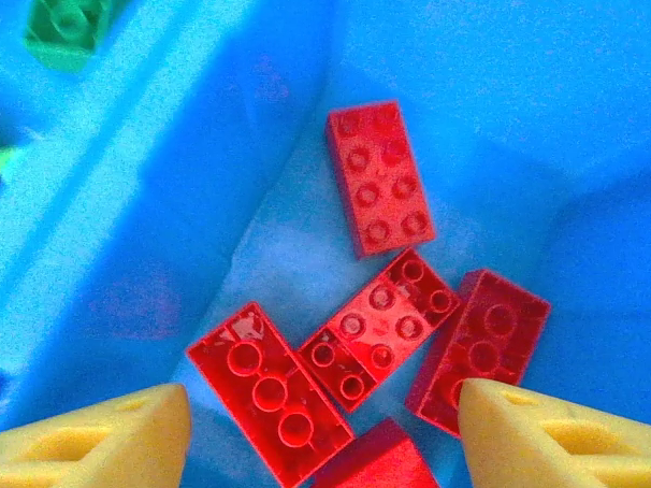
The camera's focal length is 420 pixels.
Is it more than 8 centimeters from the camera to the surface at (x=276, y=142)?
yes
Say the depth of the surface at (x=60, y=61).
18.2 centimeters from the camera.
Is the surface at (x=87, y=63) at a shallower depth than the surface at (x=138, y=253)?
no
What's the distance from my viewpoint to the surface at (x=550, y=3)?
That's 13.2 centimeters.
